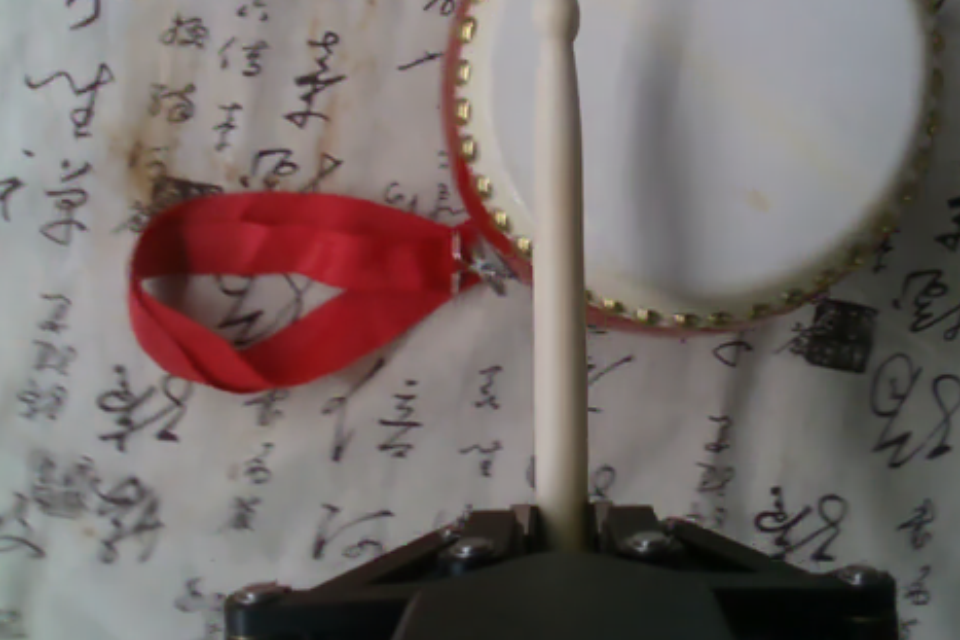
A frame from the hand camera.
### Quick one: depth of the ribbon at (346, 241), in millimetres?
Somewhere near 400 millimetres.

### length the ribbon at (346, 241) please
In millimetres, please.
It's 137 millimetres long.

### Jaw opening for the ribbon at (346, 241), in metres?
I'd estimate 0.08 metres.

